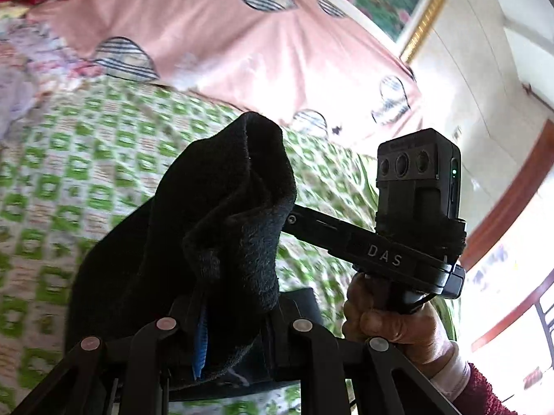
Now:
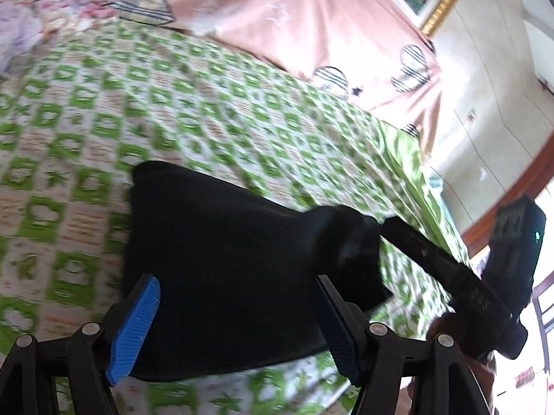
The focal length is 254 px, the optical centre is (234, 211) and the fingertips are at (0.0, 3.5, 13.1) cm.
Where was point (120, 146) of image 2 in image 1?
[113, 217]
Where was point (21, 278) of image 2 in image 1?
[42, 333]
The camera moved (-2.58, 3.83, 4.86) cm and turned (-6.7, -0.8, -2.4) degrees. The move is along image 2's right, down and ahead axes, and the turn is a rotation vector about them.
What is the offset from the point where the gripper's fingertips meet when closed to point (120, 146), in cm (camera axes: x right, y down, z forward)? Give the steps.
Same point in image 1: (113, 217)
Lens distortion: too large to triangulate
Estimated depth: about 25.8 cm
Right of the camera: about -12.8 cm
Down from the camera: about -7.2 cm
From the fingertips = (right, down, depth) - fingertips = (-12.8, -7.2, 25.8) - (0.0, 3.5, 13.1) = (-12.8, -10.7, 12.7) cm
If I closed now, would that point be between the fingertips? no
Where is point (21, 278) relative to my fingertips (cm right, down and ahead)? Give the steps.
Same point in image 1: (42, 333)
Lens distortion: too large to triangulate
Estimated depth: about 13.3 cm
Right of the camera: about -15.7 cm
Down from the camera: about 5.0 cm
From the fingertips = (right, down, depth) - fingertips = (-15.7, 5.0, 13.3) - (0.0, 3.5, 13.1) = (-15.7, 1.5, 0.2) cm
If I closed now, would that point be between the fingertips? no
